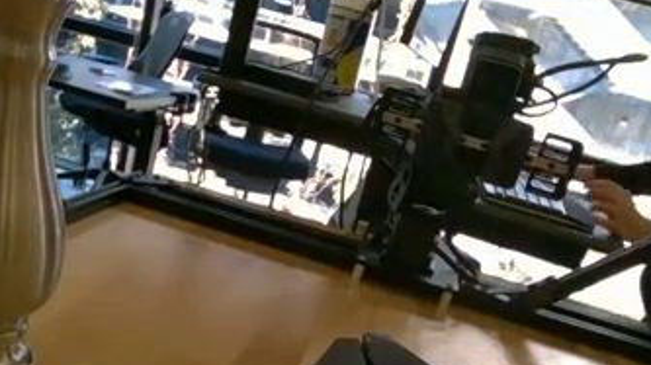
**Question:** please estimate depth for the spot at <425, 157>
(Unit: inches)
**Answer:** That's 25.0 in.

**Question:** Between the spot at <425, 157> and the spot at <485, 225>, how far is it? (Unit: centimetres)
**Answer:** Just about 46.3 cm.

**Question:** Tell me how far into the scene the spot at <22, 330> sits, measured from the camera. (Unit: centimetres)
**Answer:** It's roughly 26.4 cm from the lens.

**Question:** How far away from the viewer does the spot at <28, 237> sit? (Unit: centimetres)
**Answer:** 24.0 cm.

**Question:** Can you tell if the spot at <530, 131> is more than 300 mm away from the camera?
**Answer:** yes

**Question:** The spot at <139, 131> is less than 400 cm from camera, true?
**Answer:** yes

